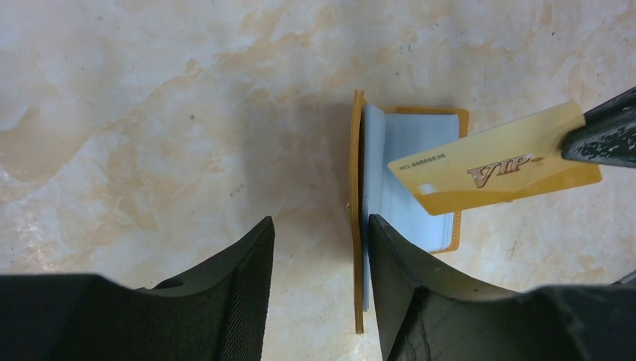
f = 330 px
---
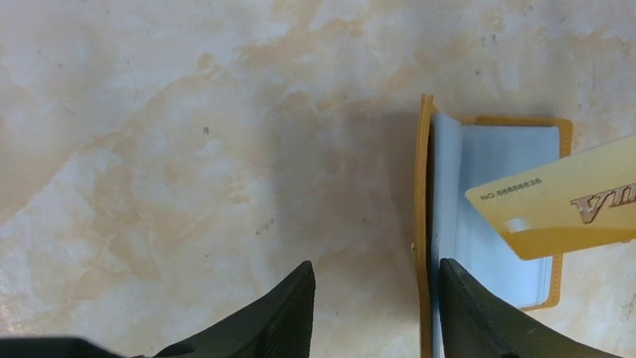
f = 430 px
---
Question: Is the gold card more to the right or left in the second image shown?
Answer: right

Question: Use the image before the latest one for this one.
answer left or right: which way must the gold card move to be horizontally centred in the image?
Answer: left

